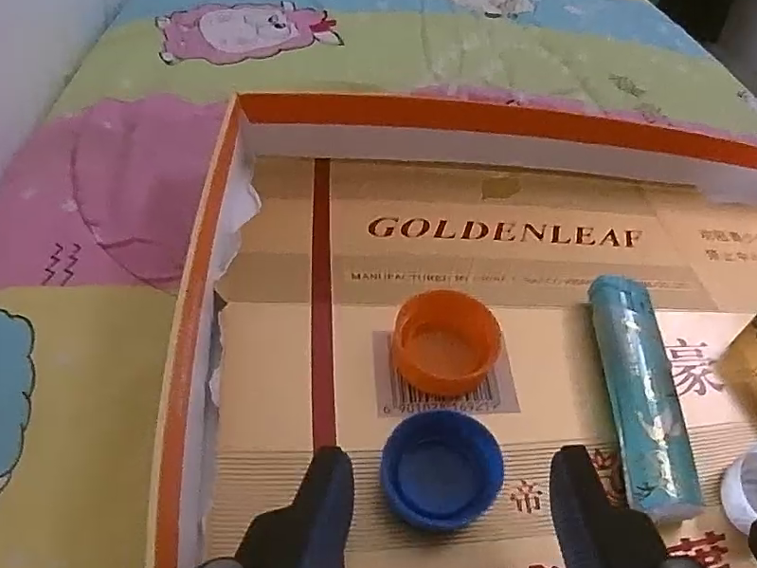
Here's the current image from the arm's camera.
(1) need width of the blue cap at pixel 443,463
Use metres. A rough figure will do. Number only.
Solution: 0.03
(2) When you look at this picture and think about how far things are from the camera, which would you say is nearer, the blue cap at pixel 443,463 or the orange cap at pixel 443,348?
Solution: blue cap
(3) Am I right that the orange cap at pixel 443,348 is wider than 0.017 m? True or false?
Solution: True
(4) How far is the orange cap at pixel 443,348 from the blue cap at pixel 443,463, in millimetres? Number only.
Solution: 37
